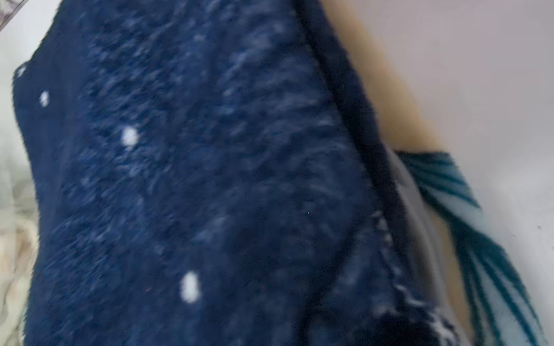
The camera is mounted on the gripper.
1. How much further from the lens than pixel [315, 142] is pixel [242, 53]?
2.3 centimeters
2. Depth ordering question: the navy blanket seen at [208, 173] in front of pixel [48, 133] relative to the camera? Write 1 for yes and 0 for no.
1
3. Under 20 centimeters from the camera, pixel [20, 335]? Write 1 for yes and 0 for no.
0
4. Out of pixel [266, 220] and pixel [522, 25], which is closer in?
pixel [266, 220]
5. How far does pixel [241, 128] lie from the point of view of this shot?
14.9 centimeters
